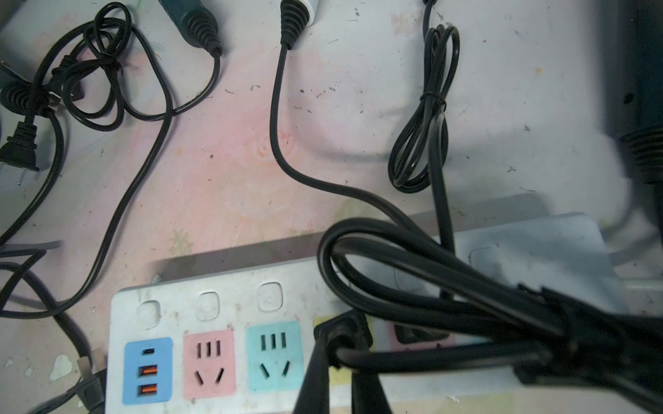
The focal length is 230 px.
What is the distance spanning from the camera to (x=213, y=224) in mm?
191

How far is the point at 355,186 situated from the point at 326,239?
9.4 centimetres

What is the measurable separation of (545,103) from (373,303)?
0.626ft

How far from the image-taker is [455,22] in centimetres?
19.1

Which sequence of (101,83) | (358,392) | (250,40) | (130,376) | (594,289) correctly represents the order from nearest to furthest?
(358,392) < (594,289) < (130,376) < (250,40) < (101,83)

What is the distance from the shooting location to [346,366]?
7.7 cm

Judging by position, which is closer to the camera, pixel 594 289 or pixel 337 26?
pixel 594 289

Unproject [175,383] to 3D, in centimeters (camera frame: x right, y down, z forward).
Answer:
(-9.6, 9.5, 14.0)

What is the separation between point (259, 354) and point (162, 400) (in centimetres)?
6.5

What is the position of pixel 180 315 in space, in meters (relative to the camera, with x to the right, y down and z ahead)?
(-0.098, 0.061, 0.149)

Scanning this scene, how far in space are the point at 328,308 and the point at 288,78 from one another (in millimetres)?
181

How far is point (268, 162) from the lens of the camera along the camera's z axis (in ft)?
0.635

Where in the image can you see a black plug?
(340, 327)

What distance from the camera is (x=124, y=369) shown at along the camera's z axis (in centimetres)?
14.7

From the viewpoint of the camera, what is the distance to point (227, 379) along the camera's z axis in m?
0.135

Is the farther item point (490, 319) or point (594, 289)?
point (594, 289)

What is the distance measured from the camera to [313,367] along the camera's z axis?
0.247 feet

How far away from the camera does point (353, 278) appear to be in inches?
3.70
